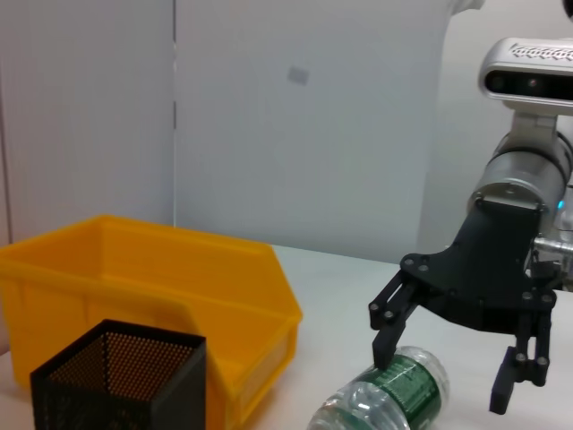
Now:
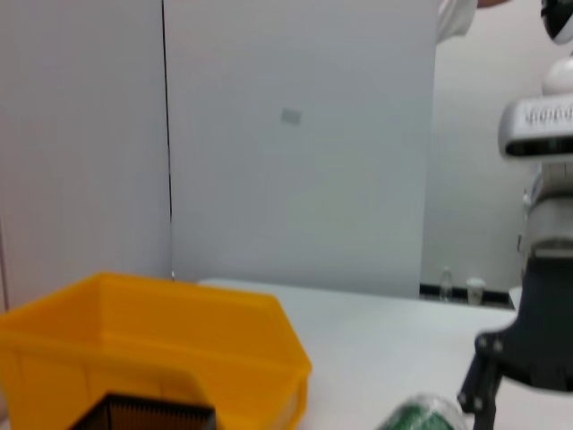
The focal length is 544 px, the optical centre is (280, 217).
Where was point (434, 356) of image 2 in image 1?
[423, 317]
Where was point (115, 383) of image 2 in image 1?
[113, 314]
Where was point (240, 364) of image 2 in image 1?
[233, 309]
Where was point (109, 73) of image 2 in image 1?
[119, 20]
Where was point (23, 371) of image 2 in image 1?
[24, 299]
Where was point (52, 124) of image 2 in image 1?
[60, 66]
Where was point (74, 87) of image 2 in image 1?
[84, 30]
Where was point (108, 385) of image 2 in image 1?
[106, 316]
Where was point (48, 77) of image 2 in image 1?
[58, 18]
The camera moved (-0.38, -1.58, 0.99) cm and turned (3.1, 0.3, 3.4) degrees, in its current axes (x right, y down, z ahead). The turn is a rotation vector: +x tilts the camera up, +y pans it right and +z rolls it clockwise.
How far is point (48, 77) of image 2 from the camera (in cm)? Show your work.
In image 1: (58, 18)
Lens distortion: small
Corrected for the turn = (58, 18) rotated by (-3.1, -0.3, -3.4) degrees = (48, 64)
Disparity in y = 64 − 77 = -13 px
Pixels from centre = 64 − 217 = -153 px
Depth = (focal length × move down − pixels from centre × move ahead) / disparity = (544 × (-1.58) − (-153) × 0.99) / (-13) = (-859.52 − (-151.47)) / (-13) = -708.05 / (-13) = 54.5 cm
